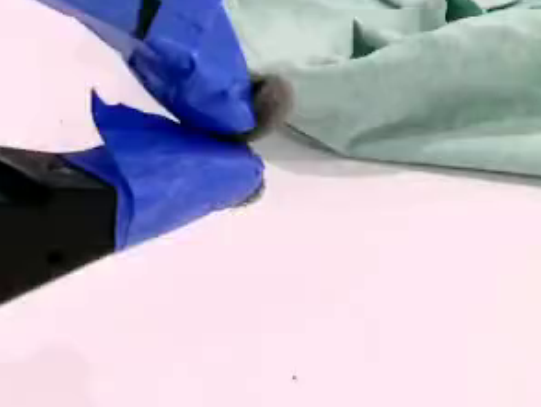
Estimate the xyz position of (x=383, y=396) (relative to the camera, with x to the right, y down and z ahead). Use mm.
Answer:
(22, 40, 152)

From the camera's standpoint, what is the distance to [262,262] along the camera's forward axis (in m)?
0.19

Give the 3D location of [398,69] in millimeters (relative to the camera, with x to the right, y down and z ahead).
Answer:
(34, -40, 207)

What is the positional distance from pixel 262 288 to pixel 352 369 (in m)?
0.03

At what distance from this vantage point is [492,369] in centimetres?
15.4

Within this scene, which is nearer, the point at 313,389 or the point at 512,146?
the point at 313,389

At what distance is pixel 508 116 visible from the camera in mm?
214

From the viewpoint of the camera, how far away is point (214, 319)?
0.17 metres

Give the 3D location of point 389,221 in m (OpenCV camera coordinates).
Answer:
(0.030, 0.005, 0.197)

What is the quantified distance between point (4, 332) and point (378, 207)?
0.09 meters

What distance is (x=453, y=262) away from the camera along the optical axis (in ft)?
0.60

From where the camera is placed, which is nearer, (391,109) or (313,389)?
(313,389)

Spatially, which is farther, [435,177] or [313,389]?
[435,177]

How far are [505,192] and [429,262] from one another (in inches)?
1.41

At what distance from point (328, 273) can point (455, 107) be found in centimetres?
6.7

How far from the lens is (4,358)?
0.567ft

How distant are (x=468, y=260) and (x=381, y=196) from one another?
0.113 ft

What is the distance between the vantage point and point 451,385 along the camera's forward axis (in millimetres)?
152

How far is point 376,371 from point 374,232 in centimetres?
4.7

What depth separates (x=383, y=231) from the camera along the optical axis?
19.5 centimetres

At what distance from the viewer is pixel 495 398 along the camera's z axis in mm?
149
